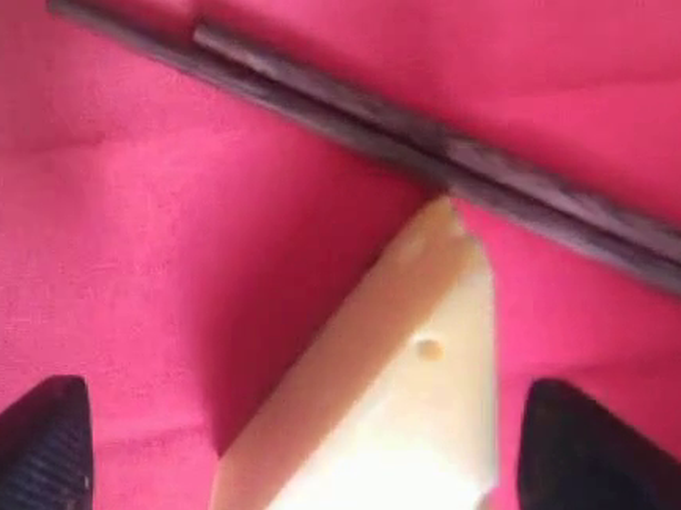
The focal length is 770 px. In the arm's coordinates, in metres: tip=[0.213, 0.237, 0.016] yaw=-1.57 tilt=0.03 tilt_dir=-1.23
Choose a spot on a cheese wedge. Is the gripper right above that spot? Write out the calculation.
Cheese wedge: pixel (386, 455)
Going straight down, the gripper lands at: (313, 435)
Offset right in the picture ≈ 0.011 m
Offset up in the picture ≈ -0.001 m
Picture right, in the arm's axes = (cos(yaw), sin(yaw)) = (cos(-1.57), sin(-1.57)) = (0.001, -1.000)
Picture up, in the arm's axes = (-sin(yaw), cos(yaw)) = (1.000, 0.001)
Move = offset right × picture right + offset up × picture up = 0.011 × (0.001, -1.000) + (-0.001) × (1.000, 0.001) = (-0.001, -0.011) m
Goal = tip + move = (0.213, 0.237) + (-0.001, -0.011) = (0.212, 0.226) m
Length of the move = √((-0.001)² + (-0.011)²) = 0.011 m
Lined up (within 0.02 m)? 0.011 < 0.02, so yes
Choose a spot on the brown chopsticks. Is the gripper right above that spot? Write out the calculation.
Brown chopsticks: pixel (433, 153)
Going straight down, the gripper lands at: (313, 435)
Offset right in the picture ≈ 0.022 m
Offset up in the picture ≈ 0.037 m
Picture right, in the arm's axes = (cos(yaw), sin(yaw)) = (cos(-1.57), sin(-1.57)) = (0.001, -1.000)
Picture up, in the arm's axes = (-sin(yaw), cos(yaw)) = (1.000, 0.001)
Move = offset right × picture right + offset up × picture up = 0.022 × (0.001, -1.000) + 0.037 × (1.000, 0.001) = (0.037, -0.022) m
Goal = tip + move = (0.213, 0.237) + (0.037, -0.022) = (0.250, 0.215) m
Length of the move = √(0.037² + (-0.022)²) = 0.043 m
Lined up (within 0.02 m)? 0.043 ≥ 0.02, so no
